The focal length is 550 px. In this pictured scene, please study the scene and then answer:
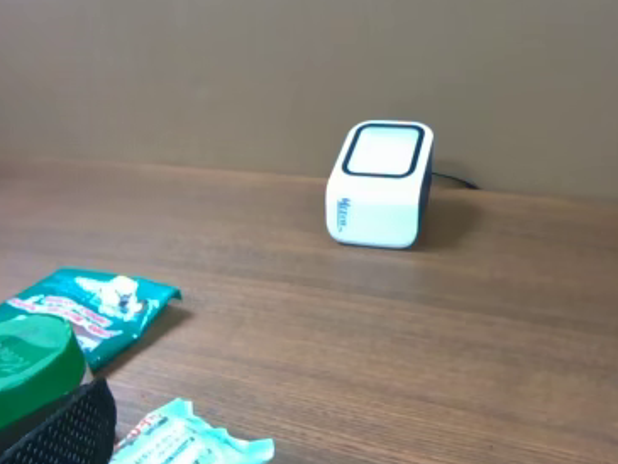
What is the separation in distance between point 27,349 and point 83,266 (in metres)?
0.264

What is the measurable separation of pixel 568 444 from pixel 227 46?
56.1cm

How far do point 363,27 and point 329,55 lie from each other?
52 millimetres

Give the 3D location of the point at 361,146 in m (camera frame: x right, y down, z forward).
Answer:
(0.055, -0.087, 0.553)

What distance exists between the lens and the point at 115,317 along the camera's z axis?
439 millimetres

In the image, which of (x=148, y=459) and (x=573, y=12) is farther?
(x=573, y=12)

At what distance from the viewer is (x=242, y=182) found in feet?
2.320

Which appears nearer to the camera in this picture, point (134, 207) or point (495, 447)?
point (495, 447)

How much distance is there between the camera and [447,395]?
347 millimetres

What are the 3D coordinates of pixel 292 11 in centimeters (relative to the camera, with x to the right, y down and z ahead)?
(-1.8, -24.9, 61.6)

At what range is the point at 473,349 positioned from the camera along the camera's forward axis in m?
0.382

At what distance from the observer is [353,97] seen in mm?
636

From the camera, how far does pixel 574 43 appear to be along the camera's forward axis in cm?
51.2

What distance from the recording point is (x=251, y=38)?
652 mm

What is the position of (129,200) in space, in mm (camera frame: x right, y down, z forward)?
(-212, -38, 691)

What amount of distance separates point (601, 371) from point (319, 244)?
0.926 feet

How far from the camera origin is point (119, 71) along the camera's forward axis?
0.751 meters

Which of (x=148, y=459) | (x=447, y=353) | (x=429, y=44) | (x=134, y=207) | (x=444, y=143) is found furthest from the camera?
(x=134, y=207)

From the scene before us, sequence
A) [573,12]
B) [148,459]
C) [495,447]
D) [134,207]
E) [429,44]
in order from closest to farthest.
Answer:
1. [148,459]
2. [495,447]
3. [573,12]
4. [429,44]
5. [134,207]

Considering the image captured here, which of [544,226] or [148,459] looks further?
[544,226]

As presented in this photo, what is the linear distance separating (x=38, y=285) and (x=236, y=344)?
0.191 meters

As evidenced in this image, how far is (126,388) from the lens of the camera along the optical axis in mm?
390

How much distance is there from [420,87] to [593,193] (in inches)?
8.92
